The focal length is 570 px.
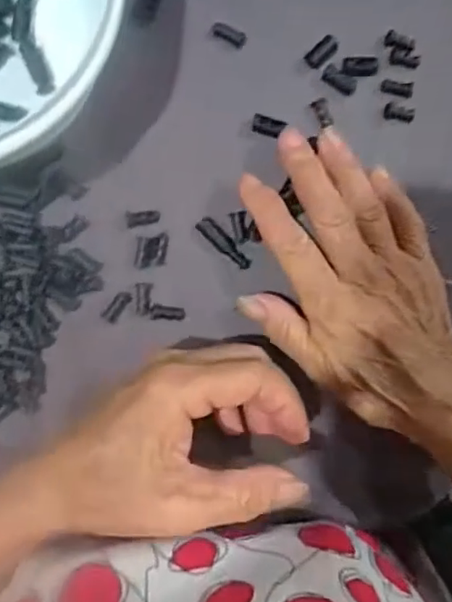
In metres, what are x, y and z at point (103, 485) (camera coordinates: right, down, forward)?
(-0.050, 0.075, 0.233)

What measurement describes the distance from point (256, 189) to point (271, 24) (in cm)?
9.6

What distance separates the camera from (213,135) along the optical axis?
0.30 m

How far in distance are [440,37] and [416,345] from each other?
175 millimetres

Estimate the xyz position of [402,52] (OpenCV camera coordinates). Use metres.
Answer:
(0.098, -0.139, 0.315)

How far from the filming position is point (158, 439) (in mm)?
234

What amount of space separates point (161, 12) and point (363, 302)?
0.18m

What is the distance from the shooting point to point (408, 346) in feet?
0.93

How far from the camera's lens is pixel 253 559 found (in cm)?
25.5

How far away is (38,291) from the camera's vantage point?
0.29 metres

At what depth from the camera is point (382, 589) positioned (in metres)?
0.26

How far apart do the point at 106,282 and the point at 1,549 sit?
0.428 feet

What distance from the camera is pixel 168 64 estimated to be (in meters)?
0.30

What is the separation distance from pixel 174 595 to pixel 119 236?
0.555 feet

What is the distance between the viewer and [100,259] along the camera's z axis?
0.29m

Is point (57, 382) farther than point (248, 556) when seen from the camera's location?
Yes

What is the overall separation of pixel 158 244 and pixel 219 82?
0.09 metres

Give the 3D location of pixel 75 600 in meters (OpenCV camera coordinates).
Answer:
(-0.063, 0.125, 0.240)

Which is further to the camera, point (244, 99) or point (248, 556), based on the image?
point (244, 99)

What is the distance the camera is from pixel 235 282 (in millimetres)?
310

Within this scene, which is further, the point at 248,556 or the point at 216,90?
the point at 216,90
